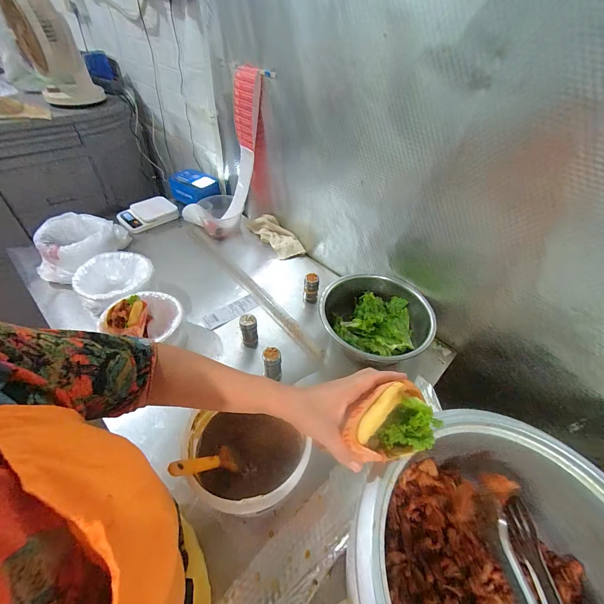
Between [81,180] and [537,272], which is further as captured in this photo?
[81,180]

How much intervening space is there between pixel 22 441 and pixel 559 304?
0.830 m

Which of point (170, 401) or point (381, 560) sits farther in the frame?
point (170, 401)

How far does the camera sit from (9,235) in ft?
3.893

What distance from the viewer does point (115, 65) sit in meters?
1.446

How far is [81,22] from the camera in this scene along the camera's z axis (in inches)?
69.16

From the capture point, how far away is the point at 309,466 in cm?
56.2

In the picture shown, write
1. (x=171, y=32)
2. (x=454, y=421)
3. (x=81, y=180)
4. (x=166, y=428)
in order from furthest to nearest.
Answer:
(x=81, y=180) > (x=171, y=32) > (x=166, y=428) > (x=454, y=421)

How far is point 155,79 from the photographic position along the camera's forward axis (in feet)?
4.613

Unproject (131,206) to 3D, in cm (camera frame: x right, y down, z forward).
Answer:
(-67.0, -37.5, 117.2)

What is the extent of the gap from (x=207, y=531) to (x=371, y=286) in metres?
0.656

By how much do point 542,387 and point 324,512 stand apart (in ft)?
1.766

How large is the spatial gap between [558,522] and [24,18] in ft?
6.238

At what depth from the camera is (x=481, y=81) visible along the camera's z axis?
1.573ft

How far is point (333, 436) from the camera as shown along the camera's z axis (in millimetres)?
337

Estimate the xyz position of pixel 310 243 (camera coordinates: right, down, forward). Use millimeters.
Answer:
(30, -200, 1026)

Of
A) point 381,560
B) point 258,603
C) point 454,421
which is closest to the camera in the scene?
point 381,560

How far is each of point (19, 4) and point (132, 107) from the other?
1.463 feet

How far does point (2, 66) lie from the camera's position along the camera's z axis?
55.96 inches

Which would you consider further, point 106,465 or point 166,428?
point 166,428

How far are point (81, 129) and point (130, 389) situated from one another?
4.344ft

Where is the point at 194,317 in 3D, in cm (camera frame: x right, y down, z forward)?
(-29.1, 4.3, 80.8)

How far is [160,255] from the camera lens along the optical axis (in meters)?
1.046
